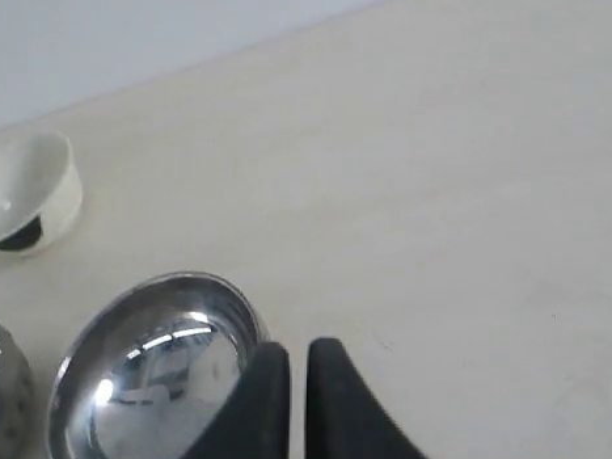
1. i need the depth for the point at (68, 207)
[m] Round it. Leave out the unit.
0.55
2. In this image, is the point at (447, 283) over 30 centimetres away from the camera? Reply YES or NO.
YES.
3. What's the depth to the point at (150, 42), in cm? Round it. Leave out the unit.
63
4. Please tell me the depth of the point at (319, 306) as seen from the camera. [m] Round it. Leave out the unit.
0.43
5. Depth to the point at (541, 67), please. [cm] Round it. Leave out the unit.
48
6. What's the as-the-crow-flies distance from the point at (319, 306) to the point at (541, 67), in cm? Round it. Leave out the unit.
24
